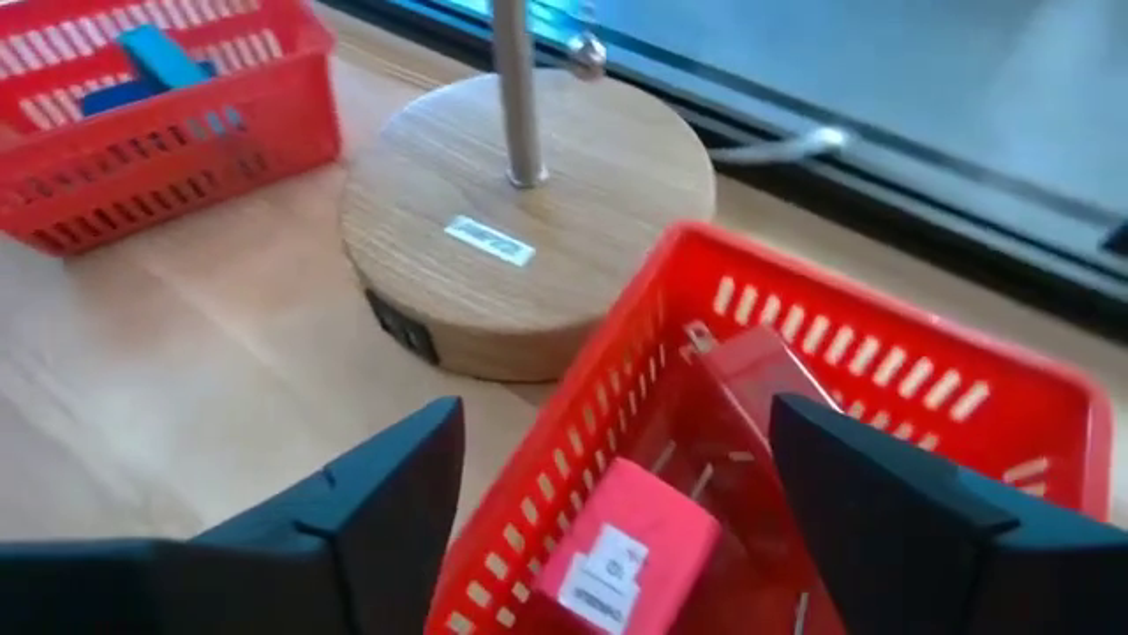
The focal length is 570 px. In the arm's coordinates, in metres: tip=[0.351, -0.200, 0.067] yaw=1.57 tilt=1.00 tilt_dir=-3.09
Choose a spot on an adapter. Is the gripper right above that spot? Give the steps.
Adapter: pixel (628, 547)
Going straight down, the gripper lands at: (631, 489)
Offset right in the image ≈ -0.002 m
Offset up in the image ≈ -0.014 m
Image right, in the arm's axes = (cos(yaw), sin(yaw)) = (cos(1.57), sin(1.57)) = (0.001, 1.000)
Image up, in the arm's axes = (-sin(yaw), cos(yaw)) = (-1.000, 0.001)
Move = offset right * image right + offset up * image up = -0.002 * (0.001, 1.000) + (-0.014) * (-1.000, 0.001) = (0.014, -0.002) m
New position = tip + move = (0.351, -0.200) + (0.014, -0.002) = (0.365, -0.202) m
Length of the move = sqrt(0.014^2 + (-0.002)^2) = 0.014 m
Lined up (within 0.02 m)? 0.014 < 0.02, so yes
